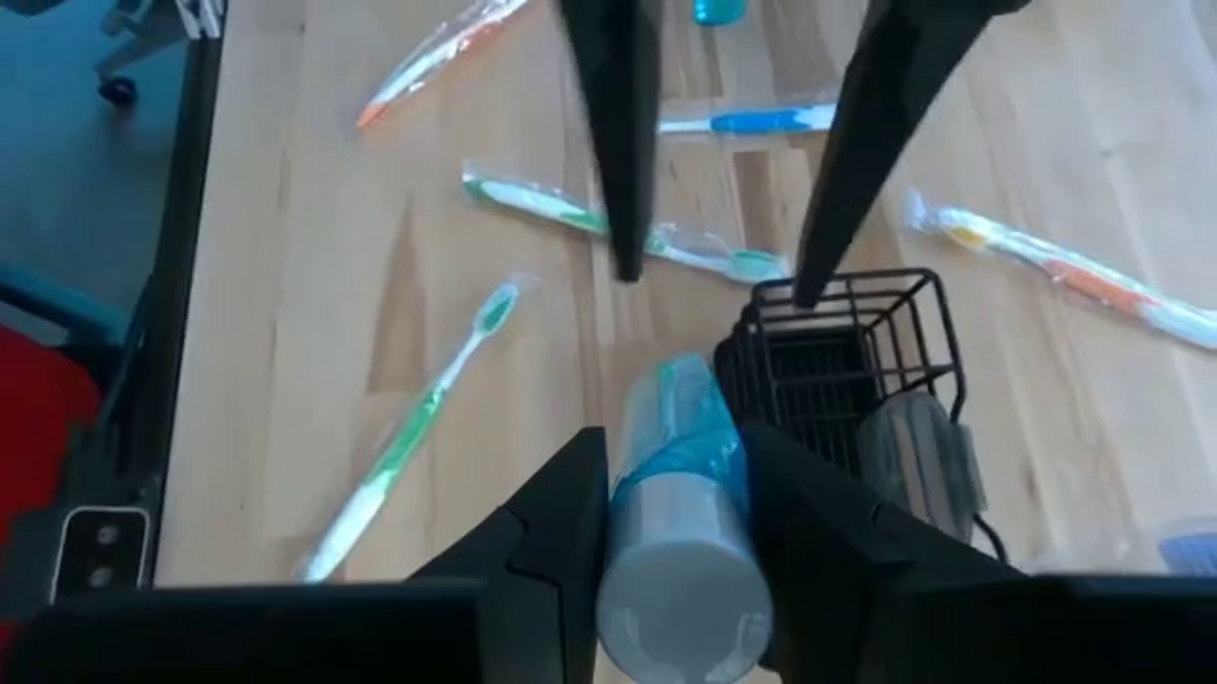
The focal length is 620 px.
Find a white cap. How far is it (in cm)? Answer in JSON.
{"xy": [687, 605], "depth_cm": 7.2}
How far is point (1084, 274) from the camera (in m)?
0.34
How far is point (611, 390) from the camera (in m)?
0.33
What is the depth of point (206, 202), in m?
0.36
